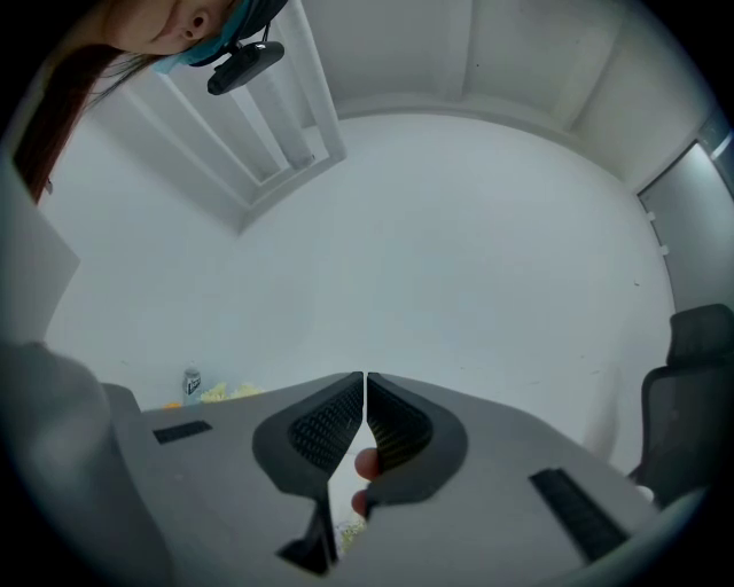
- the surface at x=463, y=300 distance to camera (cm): 51.0
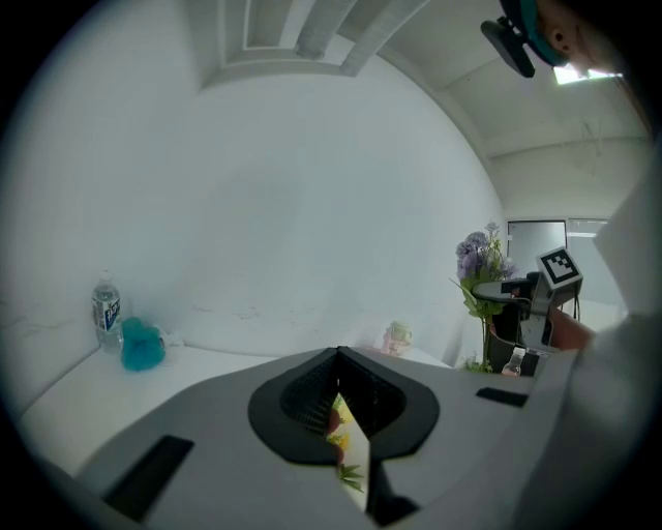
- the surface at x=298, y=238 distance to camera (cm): 45.2
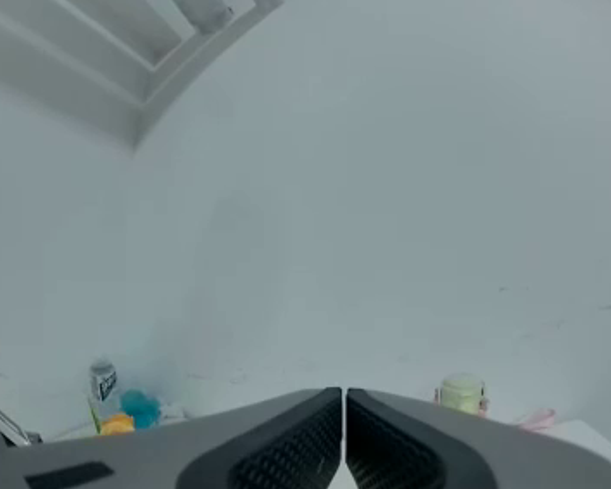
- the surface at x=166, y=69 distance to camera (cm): 83.9
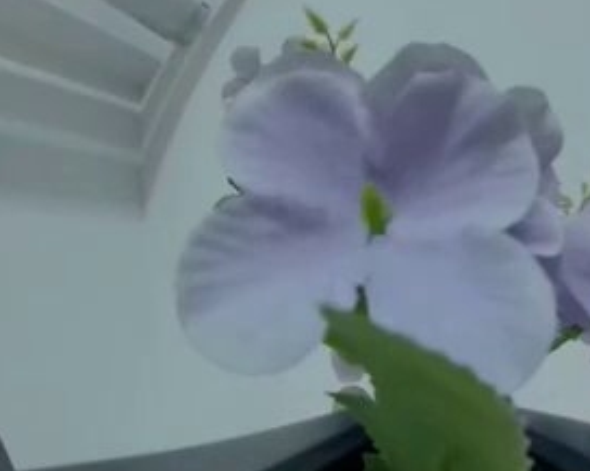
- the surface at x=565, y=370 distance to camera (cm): 30.0
